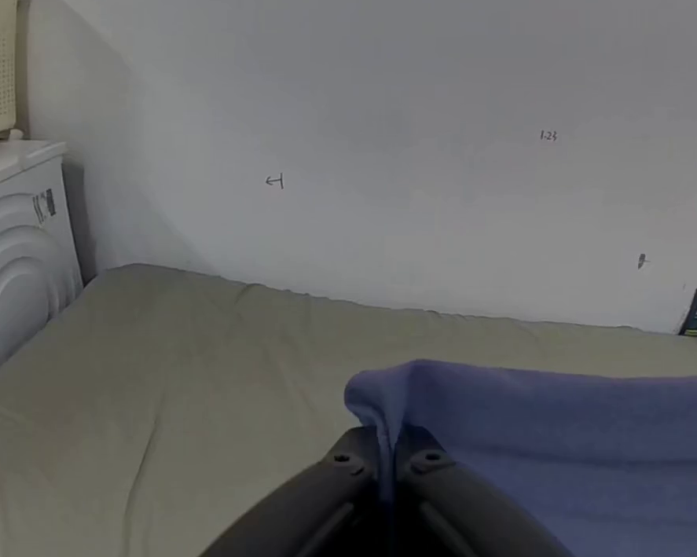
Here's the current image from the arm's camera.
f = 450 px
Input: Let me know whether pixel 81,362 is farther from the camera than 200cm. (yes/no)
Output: no
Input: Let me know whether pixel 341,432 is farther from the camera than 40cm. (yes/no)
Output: yes
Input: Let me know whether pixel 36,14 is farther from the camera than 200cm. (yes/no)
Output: no
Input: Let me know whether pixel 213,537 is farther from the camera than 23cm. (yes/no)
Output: yes
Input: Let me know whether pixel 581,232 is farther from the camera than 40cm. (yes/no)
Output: yes
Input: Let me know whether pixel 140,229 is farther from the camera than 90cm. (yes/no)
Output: yes
